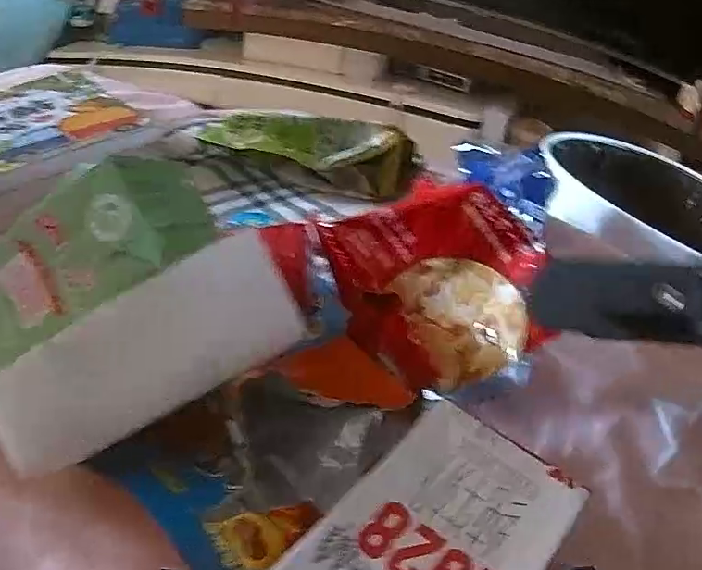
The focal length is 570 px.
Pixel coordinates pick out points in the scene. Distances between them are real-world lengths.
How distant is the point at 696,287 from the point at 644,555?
4.13 inches

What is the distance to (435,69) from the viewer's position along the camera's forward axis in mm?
1222

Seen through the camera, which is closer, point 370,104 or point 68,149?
point 68,149

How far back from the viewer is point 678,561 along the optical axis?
0.501ft

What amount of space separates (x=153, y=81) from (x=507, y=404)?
1.370 meters

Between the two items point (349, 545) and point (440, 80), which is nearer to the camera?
point (349, 545)

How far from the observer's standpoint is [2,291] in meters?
0.139

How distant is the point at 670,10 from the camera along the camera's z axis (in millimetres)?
1043

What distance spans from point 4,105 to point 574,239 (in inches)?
15.40

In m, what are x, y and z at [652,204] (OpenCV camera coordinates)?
(0.250, -0.081, 0.436)

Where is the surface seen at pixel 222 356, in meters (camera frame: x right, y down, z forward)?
(-0.032, 0.017, 0.140)

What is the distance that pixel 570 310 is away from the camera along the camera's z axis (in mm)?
140

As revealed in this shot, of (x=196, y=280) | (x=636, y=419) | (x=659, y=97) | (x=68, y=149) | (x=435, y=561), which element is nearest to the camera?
(x=435, y=561)

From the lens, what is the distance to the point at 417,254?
18.5 cm

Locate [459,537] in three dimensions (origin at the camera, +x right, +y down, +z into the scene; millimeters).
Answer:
(26, 58, 123)

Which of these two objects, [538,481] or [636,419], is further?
[636,419]

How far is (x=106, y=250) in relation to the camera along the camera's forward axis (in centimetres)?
13.6

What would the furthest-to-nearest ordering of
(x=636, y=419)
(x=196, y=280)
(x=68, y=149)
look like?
(x=68, y=149) > (x=636, y=419) > (x=196, y=280)

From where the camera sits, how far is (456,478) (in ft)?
0.446

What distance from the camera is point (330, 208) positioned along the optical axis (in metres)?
0.304

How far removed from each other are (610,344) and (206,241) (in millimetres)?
185

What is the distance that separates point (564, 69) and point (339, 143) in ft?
3.244

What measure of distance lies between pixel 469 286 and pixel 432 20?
44.77 inches
